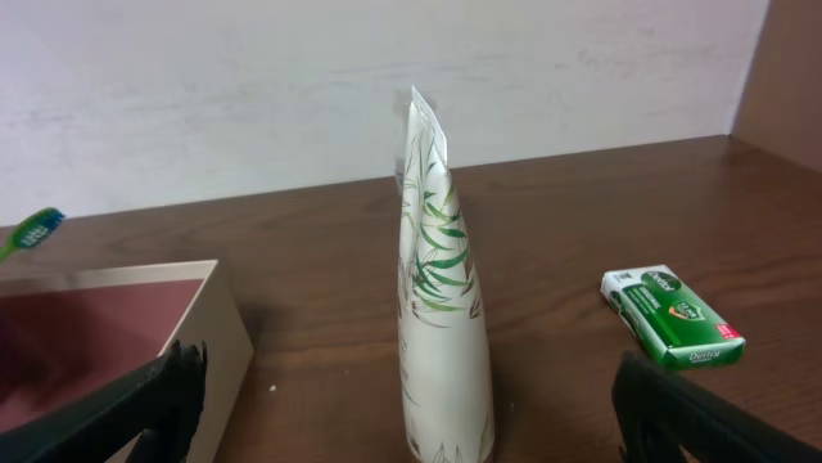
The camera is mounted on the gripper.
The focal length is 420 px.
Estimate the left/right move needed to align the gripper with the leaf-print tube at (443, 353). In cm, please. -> 1.5 to the right
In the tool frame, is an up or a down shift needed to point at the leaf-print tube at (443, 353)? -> down
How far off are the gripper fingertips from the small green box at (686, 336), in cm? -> 26.0
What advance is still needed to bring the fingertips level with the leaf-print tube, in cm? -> 6.9
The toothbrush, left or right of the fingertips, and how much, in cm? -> 23.0 to the left
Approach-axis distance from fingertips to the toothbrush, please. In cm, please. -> 15.8
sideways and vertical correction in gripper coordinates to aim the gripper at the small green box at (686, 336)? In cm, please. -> 18.4 to the right, 10.7 down
